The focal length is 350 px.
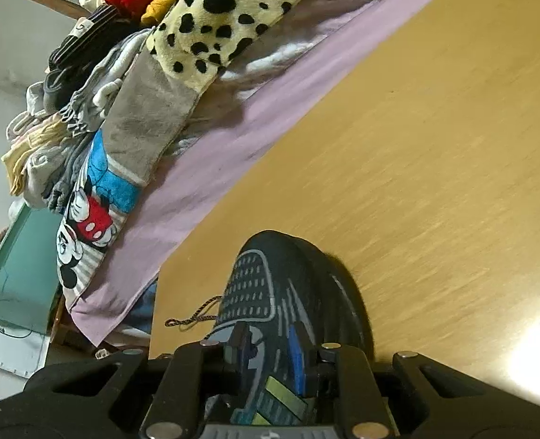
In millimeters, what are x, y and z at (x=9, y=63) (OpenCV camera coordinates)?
(-1993, -1260, 1956)

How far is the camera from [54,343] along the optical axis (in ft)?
4.083

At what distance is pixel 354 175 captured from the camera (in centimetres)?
27.9

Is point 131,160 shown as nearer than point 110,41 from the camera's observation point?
Yes

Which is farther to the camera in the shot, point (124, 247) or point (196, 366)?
point (124, 247)

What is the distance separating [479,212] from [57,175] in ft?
2.353

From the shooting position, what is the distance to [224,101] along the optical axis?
46.0 centimetres

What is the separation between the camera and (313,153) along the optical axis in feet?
1.116

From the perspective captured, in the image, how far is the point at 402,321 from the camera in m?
0.188

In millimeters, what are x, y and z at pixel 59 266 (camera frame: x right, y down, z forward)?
(-471, 97, 678)

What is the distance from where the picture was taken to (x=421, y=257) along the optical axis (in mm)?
197

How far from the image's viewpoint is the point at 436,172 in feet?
0.695

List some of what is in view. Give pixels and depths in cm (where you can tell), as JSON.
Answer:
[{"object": "mottled lace", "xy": [197, 318]}, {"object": "dark grey mesh-patterned sneaker", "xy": [296, 301]}, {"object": "tan wooden table", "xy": [461, 141], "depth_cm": 20.4}]

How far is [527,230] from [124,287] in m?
0.701

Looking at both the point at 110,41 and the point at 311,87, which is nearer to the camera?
the point at 311,87

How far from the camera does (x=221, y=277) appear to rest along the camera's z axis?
38.5 cm

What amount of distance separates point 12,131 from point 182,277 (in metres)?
0.544

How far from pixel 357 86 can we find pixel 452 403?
32.1cm
